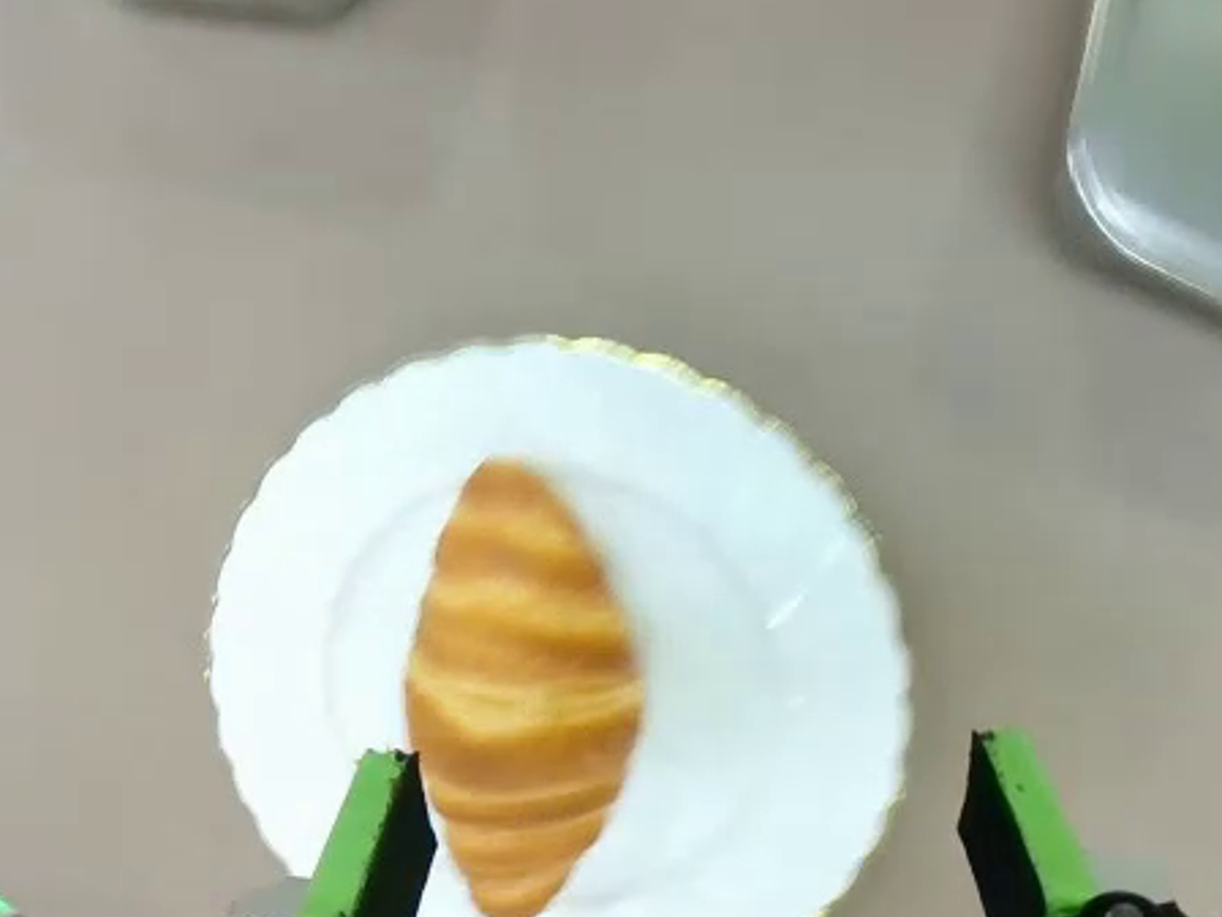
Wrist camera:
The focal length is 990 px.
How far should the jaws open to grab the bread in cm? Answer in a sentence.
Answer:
The bread measures 6.9 centimeters across.
